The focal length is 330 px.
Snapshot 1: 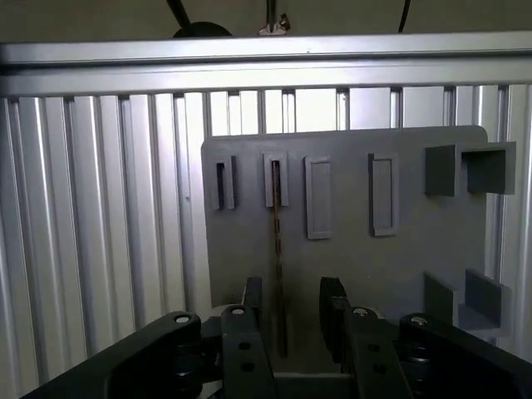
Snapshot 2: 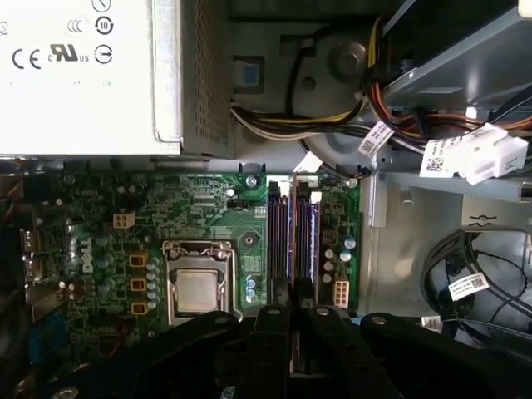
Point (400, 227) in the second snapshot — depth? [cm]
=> Its depth is about 25.8 cm.
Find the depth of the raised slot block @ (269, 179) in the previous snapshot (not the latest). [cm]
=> Somewhere near 22.3 cm.
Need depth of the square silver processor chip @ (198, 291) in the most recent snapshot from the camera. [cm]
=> 24.2 cm, roughly.
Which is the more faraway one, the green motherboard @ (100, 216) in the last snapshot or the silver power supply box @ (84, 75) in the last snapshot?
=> the green motherboard
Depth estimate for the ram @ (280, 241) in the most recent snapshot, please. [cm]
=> Maybe 23.6 cm.
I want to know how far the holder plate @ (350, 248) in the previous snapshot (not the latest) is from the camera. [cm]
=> 24.1 cm or so.
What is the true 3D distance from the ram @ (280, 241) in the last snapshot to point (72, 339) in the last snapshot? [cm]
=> I'd say 18.0 cm.
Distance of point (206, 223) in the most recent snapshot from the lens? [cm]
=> Close to 24.1 cm.
